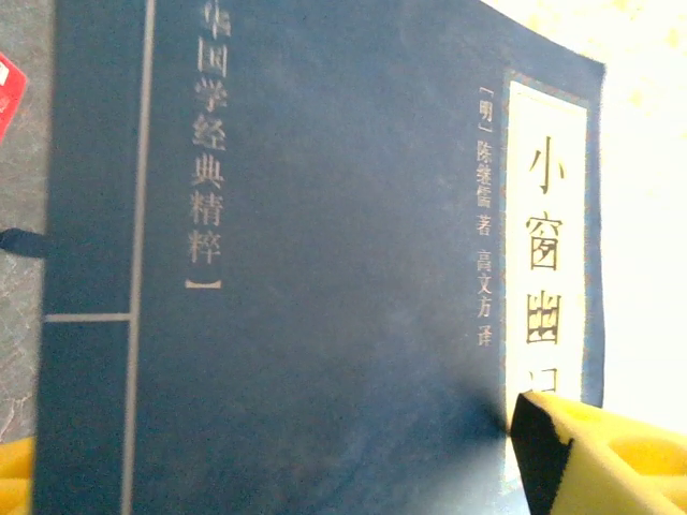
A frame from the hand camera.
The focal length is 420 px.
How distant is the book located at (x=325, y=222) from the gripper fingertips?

4.6 centimetres

